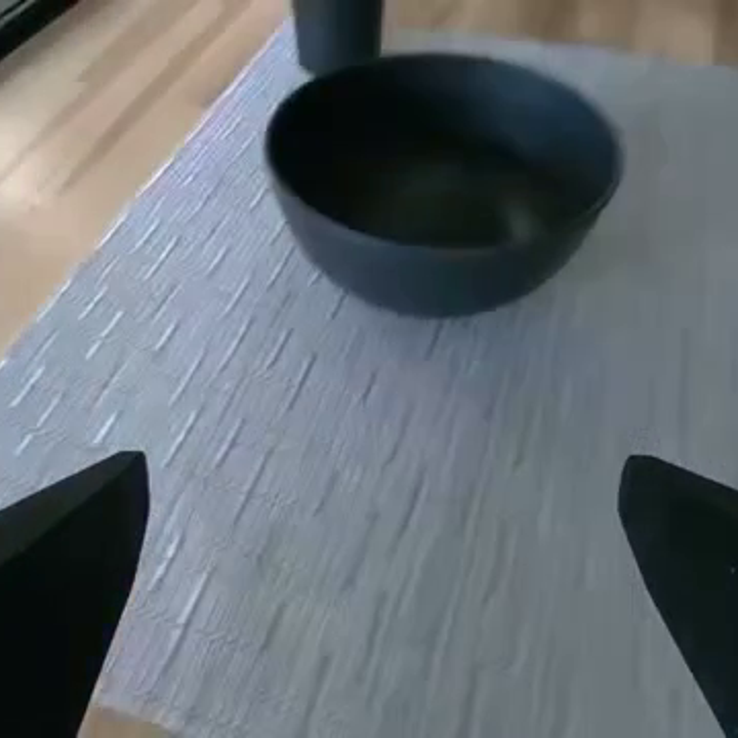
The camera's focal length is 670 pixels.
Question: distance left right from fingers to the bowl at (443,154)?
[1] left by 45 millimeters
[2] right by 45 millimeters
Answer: 2

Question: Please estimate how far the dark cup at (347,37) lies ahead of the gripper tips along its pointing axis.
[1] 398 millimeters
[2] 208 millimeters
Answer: 1

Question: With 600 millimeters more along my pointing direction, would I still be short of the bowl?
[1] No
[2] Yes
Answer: 1

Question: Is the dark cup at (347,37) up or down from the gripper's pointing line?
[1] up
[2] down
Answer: 1

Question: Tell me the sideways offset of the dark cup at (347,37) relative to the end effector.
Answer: Left by 5 millimeters

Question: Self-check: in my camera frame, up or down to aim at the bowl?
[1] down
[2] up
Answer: 2

